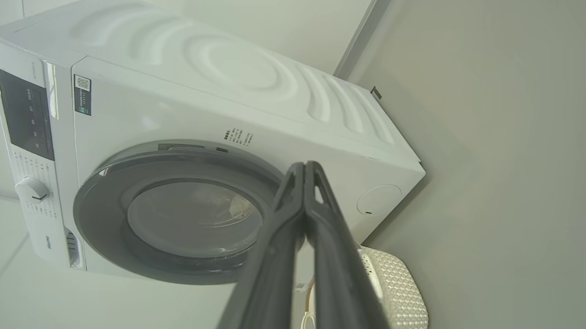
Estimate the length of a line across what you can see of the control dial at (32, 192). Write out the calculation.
Physical size ≈ 4.8 cm
Edges: (23, 179), (40, 202)
Apparent size = sqrt((40 - 23)^2 + (202 - 179)^2) = 29 px
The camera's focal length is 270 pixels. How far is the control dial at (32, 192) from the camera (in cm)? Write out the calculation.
Distance = focal length * physical size / apparent size = 270 * 4.8 / 29 = 44.7 cm
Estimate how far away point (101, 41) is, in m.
0.418
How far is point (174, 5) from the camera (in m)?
0.859
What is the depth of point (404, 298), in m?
0.481
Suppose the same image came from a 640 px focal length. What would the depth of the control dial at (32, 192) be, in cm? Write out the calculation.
Distance = focal length * physical size / apparent size = 640 * 4.8 / 29 = 105.9 cm
